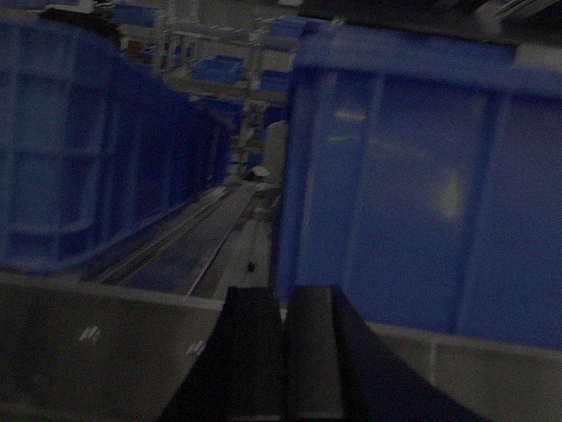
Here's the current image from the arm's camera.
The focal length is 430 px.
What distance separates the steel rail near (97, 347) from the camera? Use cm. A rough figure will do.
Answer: 23cm
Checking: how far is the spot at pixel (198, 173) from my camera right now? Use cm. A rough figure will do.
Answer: 73cm
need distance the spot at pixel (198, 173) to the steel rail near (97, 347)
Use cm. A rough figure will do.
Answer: 51cm
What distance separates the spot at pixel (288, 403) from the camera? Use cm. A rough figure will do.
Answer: 8cm
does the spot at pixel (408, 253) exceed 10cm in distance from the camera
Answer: yes
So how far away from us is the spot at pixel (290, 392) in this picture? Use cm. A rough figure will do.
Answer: 8cm
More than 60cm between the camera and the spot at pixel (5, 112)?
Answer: no
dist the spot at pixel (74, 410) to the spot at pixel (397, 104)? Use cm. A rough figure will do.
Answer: 24cm
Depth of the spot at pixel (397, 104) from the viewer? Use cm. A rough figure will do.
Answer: 24cm
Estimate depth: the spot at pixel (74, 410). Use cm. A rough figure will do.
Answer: 24cm
